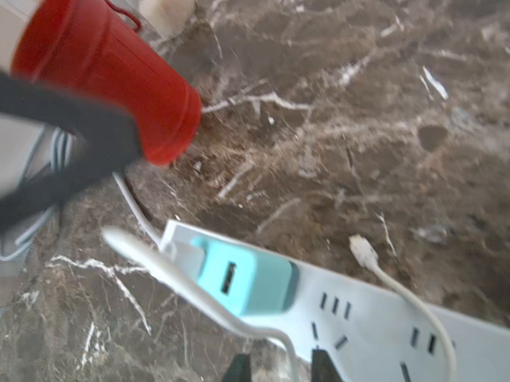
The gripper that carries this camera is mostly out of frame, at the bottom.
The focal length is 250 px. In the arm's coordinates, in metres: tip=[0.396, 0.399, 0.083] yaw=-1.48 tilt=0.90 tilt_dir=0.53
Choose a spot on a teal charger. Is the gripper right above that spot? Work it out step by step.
Teal charger: pixel (249, 286)
Where the gripper would land: (334, 346)
Error right in the picture ~ -0.009 m
Error up in the picture ~ 0.027 m
Picture right, in the arm's axes = (cos(yaw), sin(yaw)) = (cos(-1.48), sin(-1.48)) = (0.091, -0.996)
Picture up, in the arm's axes = (-sin(yaw), cos(yaw)) = (0.996, 0.091)
Move = error right * picture right + error up * picture up = -0.009 * (0.091, -0.996) + 0.027 * (0.996, 0.091) = (0.026, 0.011) m
Target = tip + move = (0.396, 0.399) + (0.026, 0.011) = (0.422, 0.410) m
Length of the move = sqrt(0.026**2 + 0.011**2) = 0.028 m
Lined up (within 0.02 m)? 0.028 >= 0.02, so no
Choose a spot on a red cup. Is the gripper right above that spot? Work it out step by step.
Red cup: pixel (107, 73)
Where the gripper would land: (334, 346)
Error right in the picture ~ -0.133 m
Error up in the picture ~ 0.173 m
Picture right, in the arm's axes = (cos(yaw), sin(yaw)) = (cos(-1.48), sin(-1.48)) = (0.091, -0.996)
Picture up, in the arm's axes = (-sin(yaw), cos(yaw)) = (0.996, 0.091)
Move = error right * picture right + error up * picture up = -0.133 * (0.091, -0.996) + 0.173 * (0.996, 0.091) = (0.160, 0.148) m
Target = tip + move = (0.396, 0.399) + (0.160, 0.148) = (0.556, 0.547) m
Length of the move = sqrt(0.160**2 + 0.148**2) = 0.218 m
Lined up (within 0.02 m)? 0.218 >= 0.02, so no
